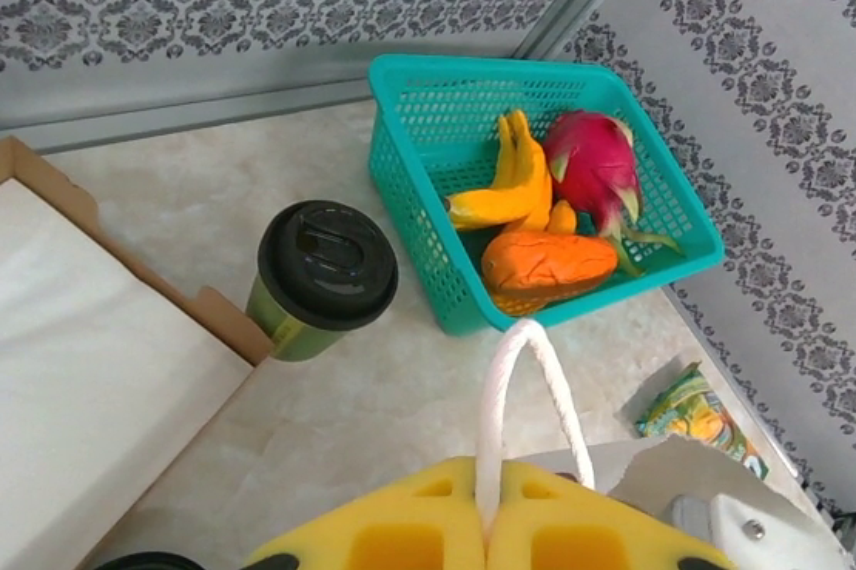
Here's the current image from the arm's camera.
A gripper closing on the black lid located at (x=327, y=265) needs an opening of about 8.7 cm.
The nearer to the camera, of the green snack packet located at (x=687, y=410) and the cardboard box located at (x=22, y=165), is the cardboard box.
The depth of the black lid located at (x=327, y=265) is 36.6 cm.
